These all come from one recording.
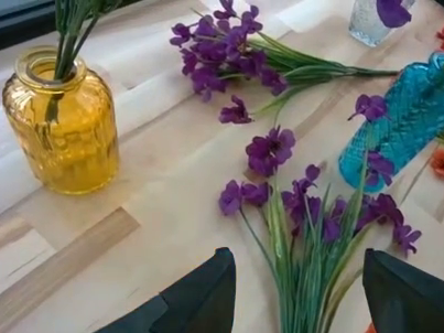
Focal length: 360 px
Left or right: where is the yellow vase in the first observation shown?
Left
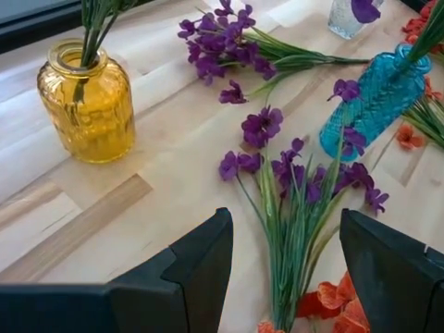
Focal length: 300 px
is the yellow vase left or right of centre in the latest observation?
Left
